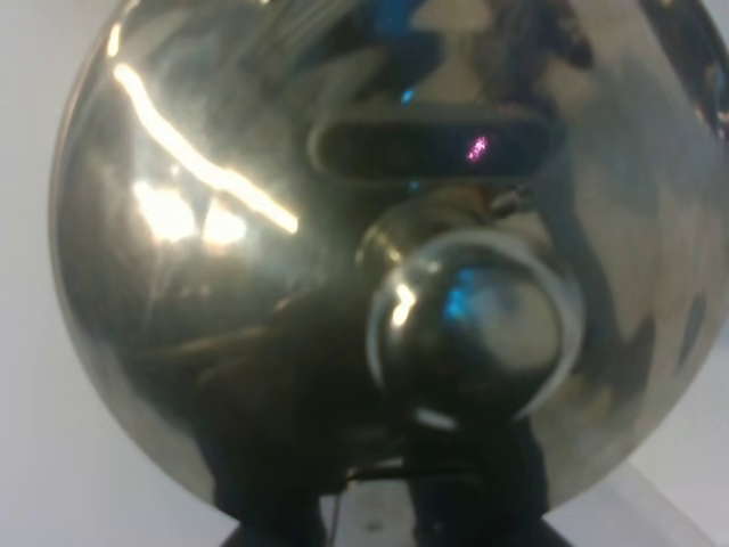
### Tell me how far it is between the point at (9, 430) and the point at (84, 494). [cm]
Estimated: 3.9 centimeters.

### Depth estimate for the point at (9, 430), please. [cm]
Approximately 27.6 centimeters.

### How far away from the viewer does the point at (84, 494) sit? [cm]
27.4 centimeters, roughly.

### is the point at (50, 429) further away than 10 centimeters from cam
Yes

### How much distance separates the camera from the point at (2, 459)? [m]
Depth: 0.274 meters.

